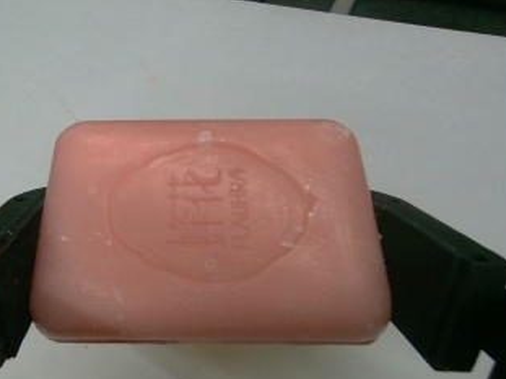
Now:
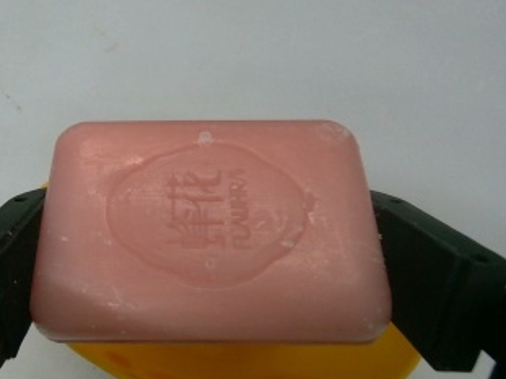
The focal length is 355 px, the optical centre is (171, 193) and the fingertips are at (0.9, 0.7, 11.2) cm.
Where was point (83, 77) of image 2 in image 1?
[129, 100]
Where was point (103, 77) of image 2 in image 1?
[144, 100]
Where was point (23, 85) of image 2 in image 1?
[81, 103]
